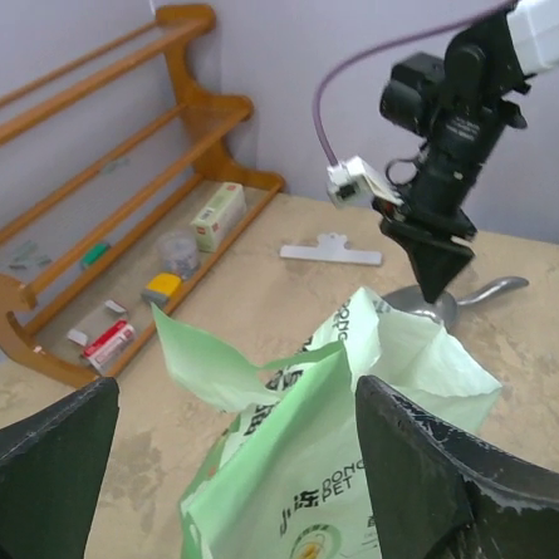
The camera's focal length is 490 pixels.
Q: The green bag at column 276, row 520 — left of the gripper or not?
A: No
